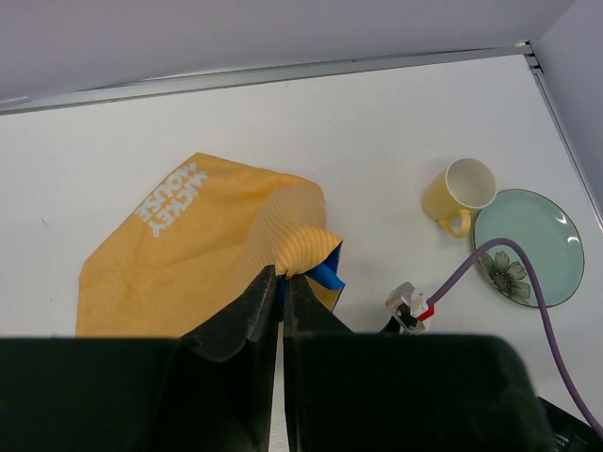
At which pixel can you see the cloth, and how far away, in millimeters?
[179,254], 546 millimeters

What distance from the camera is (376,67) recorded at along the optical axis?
0.694 metres

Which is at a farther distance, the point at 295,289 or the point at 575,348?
the point at 575,348

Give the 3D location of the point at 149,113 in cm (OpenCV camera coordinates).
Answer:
(-24.7, -19.7, 61.0)

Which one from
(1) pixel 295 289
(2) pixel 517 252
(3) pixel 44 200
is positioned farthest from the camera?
(2) pixel 517 252

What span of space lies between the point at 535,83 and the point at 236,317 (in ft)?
2.829

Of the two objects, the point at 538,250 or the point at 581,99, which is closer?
the point at 538,250

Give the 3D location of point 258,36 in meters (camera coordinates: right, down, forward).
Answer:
(-0.063, -0.314, 0.587)

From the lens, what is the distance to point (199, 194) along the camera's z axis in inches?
22.83

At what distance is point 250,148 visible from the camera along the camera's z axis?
2.012 ft

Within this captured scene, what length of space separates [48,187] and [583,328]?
0.879m

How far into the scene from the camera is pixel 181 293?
0.530 metres

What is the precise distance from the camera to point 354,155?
2.073ft

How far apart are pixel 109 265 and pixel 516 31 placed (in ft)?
2.821

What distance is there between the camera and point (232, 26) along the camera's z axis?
556 mm

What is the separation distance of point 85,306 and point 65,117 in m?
0.311

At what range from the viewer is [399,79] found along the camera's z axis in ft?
2.255

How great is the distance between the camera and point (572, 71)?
2.314ft
